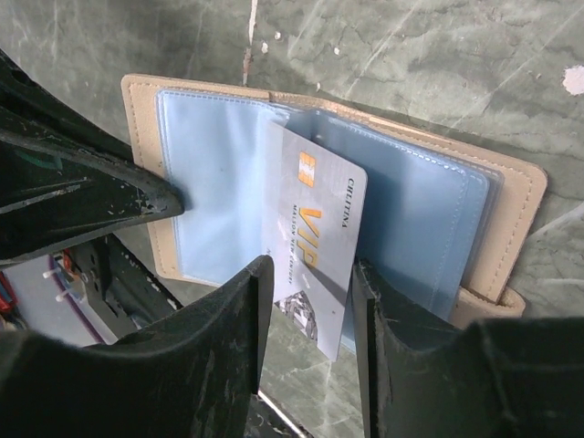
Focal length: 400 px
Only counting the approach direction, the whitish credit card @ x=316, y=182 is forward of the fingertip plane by 1.5 centimetres.
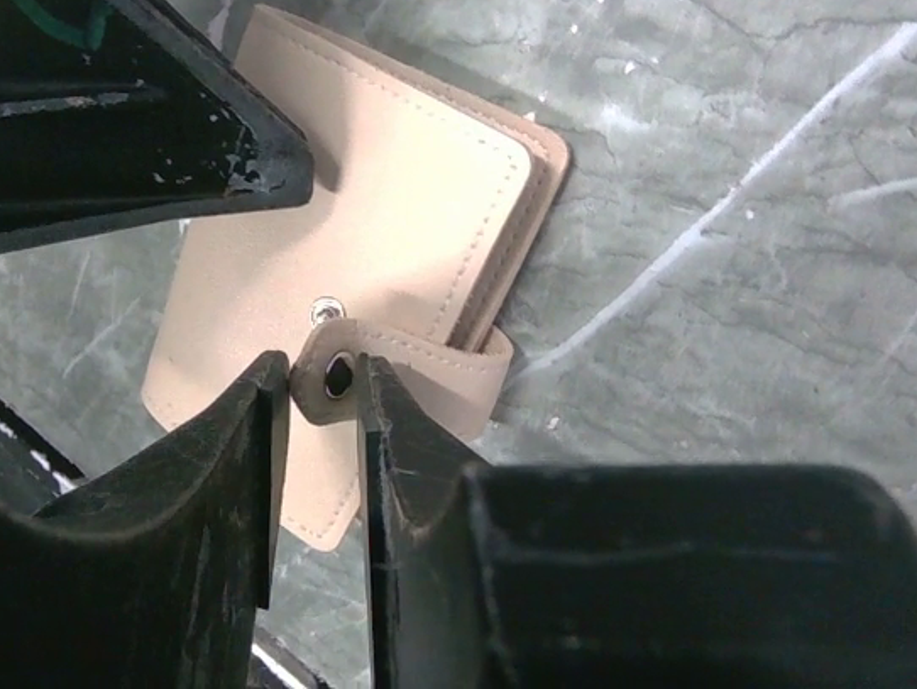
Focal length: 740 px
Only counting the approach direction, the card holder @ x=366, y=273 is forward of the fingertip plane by 1.8 centimetres.
